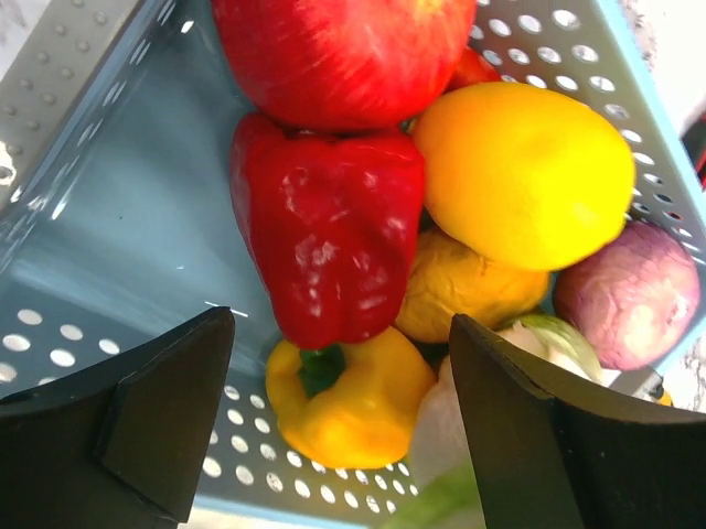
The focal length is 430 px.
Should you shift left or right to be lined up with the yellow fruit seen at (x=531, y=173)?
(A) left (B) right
(B) right
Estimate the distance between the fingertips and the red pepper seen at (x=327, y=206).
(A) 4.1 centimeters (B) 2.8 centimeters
(A) 4.1 centimeters
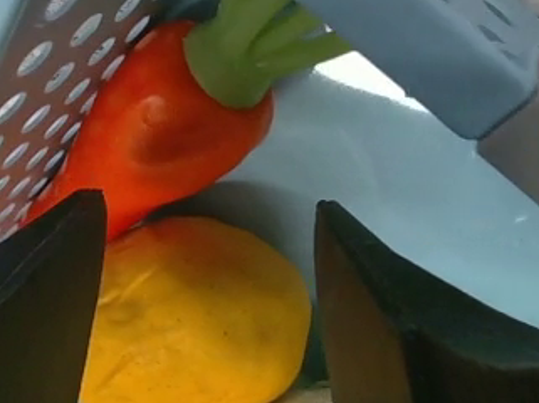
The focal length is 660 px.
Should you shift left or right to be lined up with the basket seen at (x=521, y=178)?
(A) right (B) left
(A) right
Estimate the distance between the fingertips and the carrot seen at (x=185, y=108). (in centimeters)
2.6 centimeters
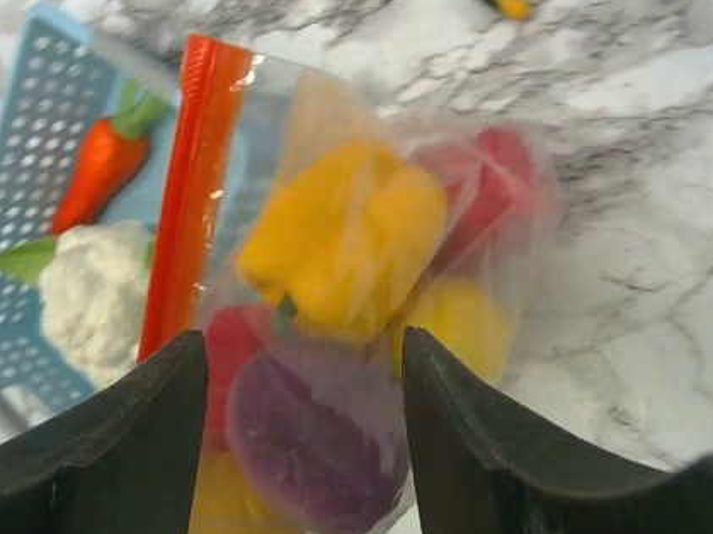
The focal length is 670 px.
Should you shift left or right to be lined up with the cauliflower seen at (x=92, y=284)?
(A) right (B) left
(B) left
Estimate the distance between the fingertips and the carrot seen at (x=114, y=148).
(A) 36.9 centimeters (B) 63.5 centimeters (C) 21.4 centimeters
(A) 36.9 centimeters
